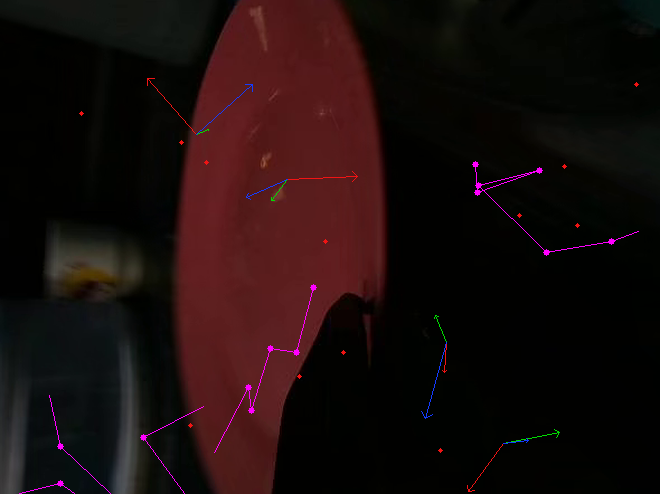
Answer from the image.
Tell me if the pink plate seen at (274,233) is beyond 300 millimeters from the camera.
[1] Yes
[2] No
[2]
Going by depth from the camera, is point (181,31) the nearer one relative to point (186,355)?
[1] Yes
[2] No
[2]
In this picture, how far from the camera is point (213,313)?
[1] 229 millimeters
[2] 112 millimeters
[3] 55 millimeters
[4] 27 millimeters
[1]
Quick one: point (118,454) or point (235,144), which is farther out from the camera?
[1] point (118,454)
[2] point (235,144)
[1]
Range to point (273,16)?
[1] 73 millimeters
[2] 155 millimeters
[2]
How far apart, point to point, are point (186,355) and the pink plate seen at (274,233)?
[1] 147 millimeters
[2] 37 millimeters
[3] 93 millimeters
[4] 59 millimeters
[3]
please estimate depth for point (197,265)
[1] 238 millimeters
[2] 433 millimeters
[1]
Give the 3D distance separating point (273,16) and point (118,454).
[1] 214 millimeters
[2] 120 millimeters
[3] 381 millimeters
[3]
